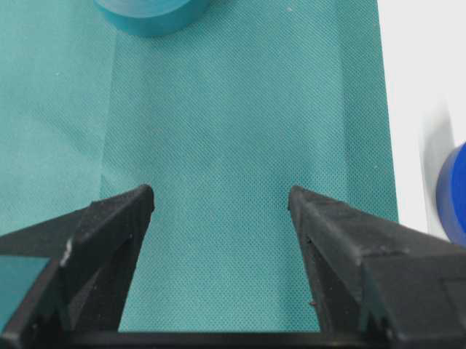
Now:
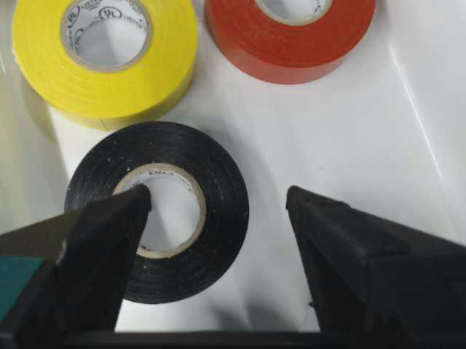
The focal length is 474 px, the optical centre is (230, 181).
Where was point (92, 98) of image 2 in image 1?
out of view
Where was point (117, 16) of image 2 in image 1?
out of view
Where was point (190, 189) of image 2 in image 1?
out of view
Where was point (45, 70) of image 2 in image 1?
out of view
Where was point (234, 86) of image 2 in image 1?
out of view
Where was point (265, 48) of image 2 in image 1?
out of view
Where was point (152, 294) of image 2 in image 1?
out of view
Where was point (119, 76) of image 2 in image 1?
out of view
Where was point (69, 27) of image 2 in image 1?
out of view
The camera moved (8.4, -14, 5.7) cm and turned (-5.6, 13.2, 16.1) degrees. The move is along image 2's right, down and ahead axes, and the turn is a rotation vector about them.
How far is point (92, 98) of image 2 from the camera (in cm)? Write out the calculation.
Same point in image 1: out of view, so can't triangulate
Estimated depth ≈ 18.8 cm
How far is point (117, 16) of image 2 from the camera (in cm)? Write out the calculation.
Same point in image 1: out of view, so can't triangulate
Estimated depth ≈ 21.3 cm
